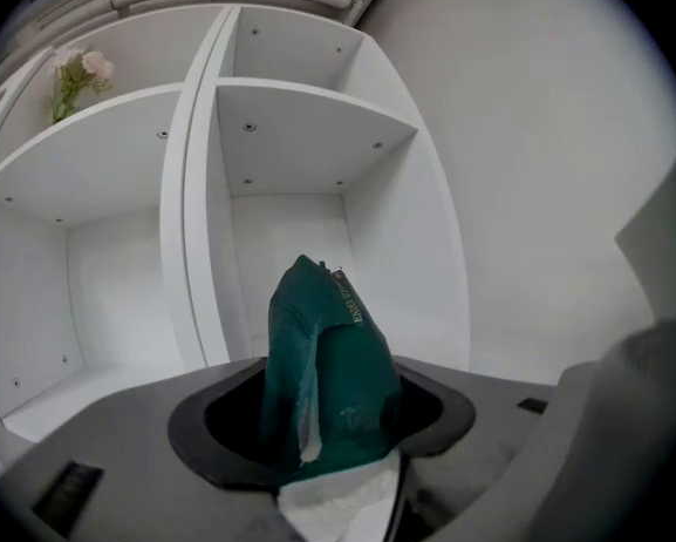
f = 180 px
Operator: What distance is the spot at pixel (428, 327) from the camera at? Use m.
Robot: Approx. 0.261 m.
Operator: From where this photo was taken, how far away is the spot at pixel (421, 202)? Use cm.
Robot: Approx. 24.1 cm.
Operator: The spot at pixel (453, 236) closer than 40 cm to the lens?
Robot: Yes.
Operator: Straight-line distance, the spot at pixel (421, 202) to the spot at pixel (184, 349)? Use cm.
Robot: Approx. 31.3 cm.
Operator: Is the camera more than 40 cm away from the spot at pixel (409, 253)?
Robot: No.
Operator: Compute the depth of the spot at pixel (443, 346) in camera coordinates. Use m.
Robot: Approx. 0.240 m.
